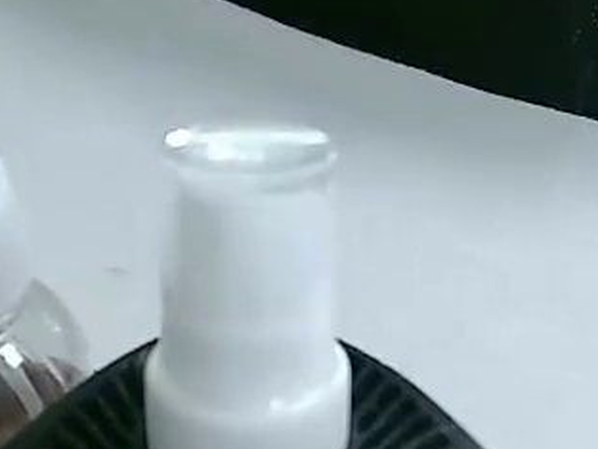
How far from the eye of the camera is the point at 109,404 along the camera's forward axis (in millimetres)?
113

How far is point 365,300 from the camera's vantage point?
0.29 m

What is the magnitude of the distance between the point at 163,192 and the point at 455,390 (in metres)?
0.12

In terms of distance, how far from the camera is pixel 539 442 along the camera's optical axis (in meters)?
0.27

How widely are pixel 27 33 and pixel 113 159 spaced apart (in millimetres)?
95

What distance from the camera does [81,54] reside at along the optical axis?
1.216 ft

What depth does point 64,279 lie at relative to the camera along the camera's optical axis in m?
0.27

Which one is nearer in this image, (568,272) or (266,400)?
(266,400)

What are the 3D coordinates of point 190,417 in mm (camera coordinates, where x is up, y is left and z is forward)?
(-24, 13, 105)

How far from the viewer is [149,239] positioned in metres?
0.29

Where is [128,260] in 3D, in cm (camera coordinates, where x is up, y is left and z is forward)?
(-1.2, 5.6, 28.1)

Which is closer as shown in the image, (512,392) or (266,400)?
(266,400)

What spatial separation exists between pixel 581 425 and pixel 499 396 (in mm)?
28

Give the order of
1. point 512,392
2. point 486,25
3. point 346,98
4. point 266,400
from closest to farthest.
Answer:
point 266,400, point 512,392, point 346,98, point 486,25

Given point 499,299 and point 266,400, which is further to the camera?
point 499,299

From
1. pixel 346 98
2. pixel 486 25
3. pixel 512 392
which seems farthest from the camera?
pixel 486 25

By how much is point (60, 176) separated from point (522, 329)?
173 mm

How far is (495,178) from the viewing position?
1.208ft

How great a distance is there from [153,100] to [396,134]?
10.5cm

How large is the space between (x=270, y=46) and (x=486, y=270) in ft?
0.50

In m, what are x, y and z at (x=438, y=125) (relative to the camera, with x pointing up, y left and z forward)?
(0.045, -0.063, 0.388)

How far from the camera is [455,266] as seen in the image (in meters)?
0.32

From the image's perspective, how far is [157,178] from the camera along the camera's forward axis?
316mm
